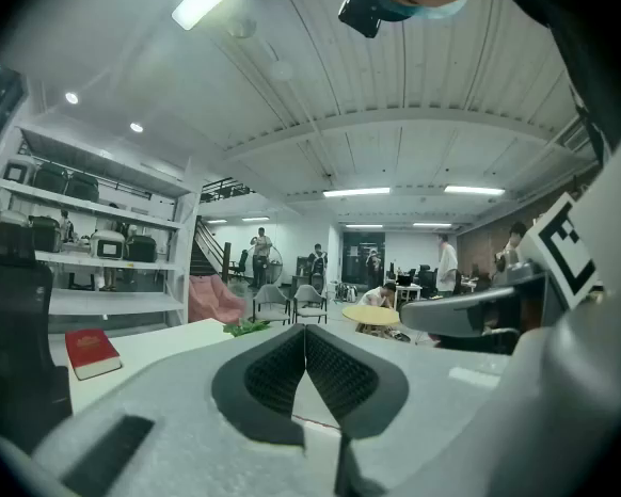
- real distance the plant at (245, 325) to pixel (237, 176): 2.95 metres.
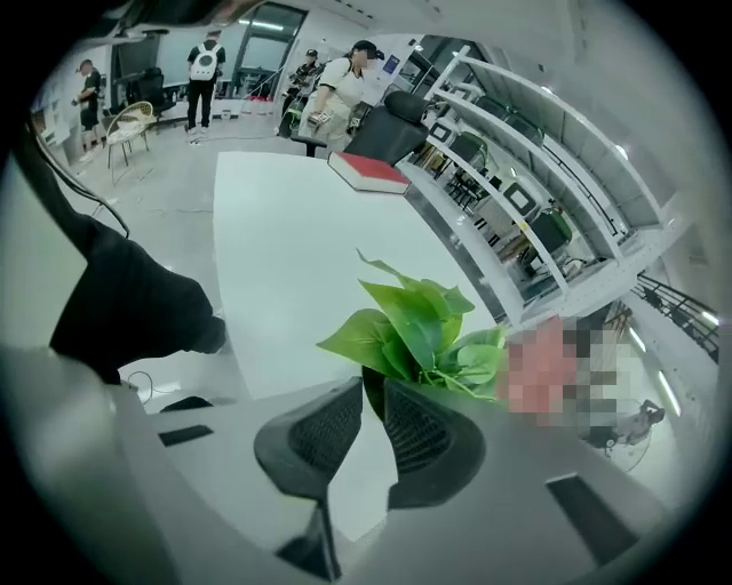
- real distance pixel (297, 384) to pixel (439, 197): 1.91 metres.
